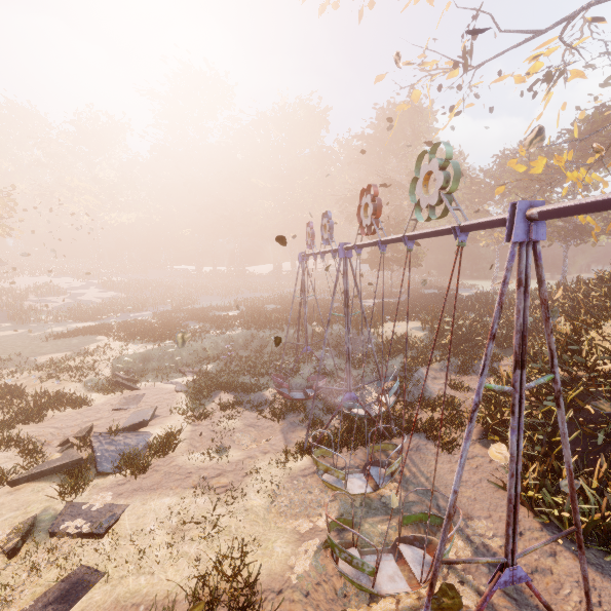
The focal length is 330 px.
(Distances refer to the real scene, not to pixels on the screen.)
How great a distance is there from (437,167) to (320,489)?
785 centimetres

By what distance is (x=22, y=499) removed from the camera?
331 inches

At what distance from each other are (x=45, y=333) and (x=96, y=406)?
18612 millimetres

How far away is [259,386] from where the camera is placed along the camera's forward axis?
48.8 feet

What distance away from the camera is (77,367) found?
17655 millimetres

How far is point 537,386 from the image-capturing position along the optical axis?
9682 mm

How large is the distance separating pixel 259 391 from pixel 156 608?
9.60 m

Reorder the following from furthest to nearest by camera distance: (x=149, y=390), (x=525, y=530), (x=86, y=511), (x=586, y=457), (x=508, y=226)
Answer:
(x=149, y=390) → (x=586, y=457) → (x=86, y=511) → (x=525, y=530) → (x=508, y=226)

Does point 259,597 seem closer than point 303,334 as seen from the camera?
Yes

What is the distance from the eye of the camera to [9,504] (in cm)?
824

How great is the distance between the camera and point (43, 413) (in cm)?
1344

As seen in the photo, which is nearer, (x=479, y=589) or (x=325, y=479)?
(x=479, y=589)

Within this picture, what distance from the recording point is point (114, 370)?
1787 centimetres

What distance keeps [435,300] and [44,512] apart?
105 feet

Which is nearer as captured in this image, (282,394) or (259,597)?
(259,597)

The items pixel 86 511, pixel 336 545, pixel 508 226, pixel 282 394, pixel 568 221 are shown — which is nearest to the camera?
pixel 508 226

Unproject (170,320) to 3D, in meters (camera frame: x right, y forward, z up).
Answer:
(-12.52, 30.28, -1.47)

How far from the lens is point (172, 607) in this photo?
5339 mm

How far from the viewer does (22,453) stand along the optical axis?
10.0 m

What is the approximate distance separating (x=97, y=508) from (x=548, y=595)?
9.61m

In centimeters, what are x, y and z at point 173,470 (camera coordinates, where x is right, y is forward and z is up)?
(-385, 934, -480)

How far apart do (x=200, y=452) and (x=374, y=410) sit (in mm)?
6253

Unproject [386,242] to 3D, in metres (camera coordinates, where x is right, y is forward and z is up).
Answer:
(1.65, 6.77, 1.27)
